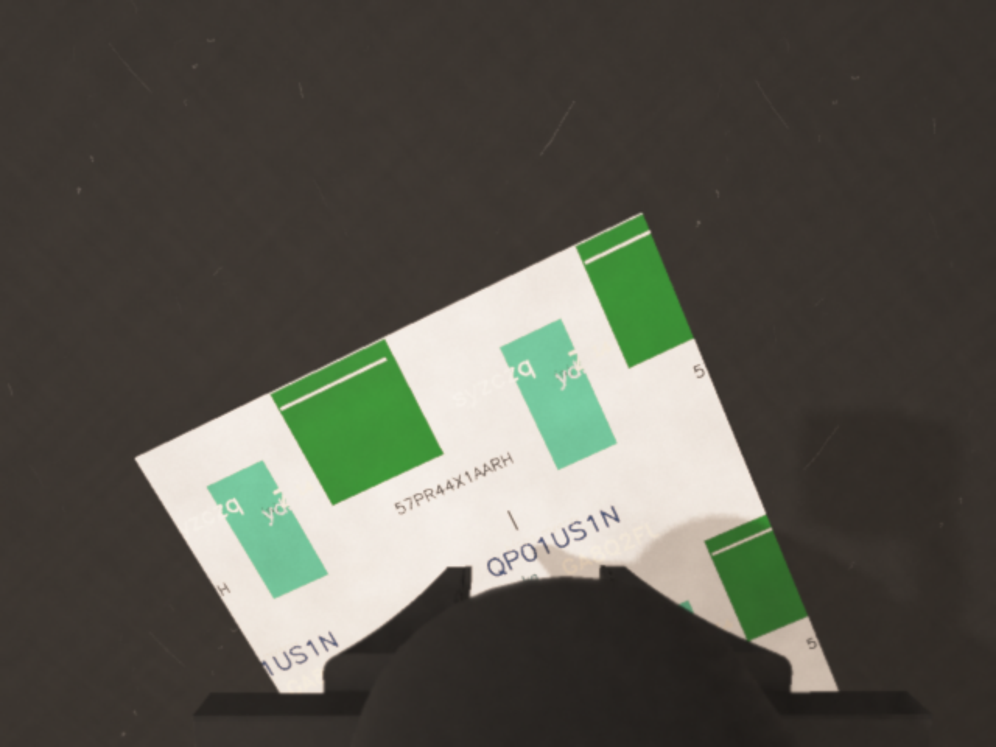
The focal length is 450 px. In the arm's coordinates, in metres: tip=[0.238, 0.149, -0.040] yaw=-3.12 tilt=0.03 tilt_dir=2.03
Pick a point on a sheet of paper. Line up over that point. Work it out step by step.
Sheet of paper: pixel (487, 469)
Spot straight below the gripper: (526, 509)
Error right in the picture ≈ -0.016 m
Error up in the picture ≈ 0.016 m
Picture right, in the arm's axes = (cos(yaw), sin(yaw)) = (cos(-3.12), sin(-3.12)) = (-1.000, -0.022)
Picture up, in the arm's axes = (-sin(yaw), cos(yaw)) = (0.022, -1.000)
Move = error right × picture right + error up × picture up = -0.016 × (-1.000, -0.022) + 0.016 × (0.022, -1.000) = (0.016, -0.016) m
Target = tip + move = (0.238, 0.149) + (0.016, -0.016) = (0.254, 0.133) m
Length of the move = √(0.016² + (-0.016)²) = 0.023 m
Lined up already (within 0.02 m)? 0.023 ≥ 0.02, so no
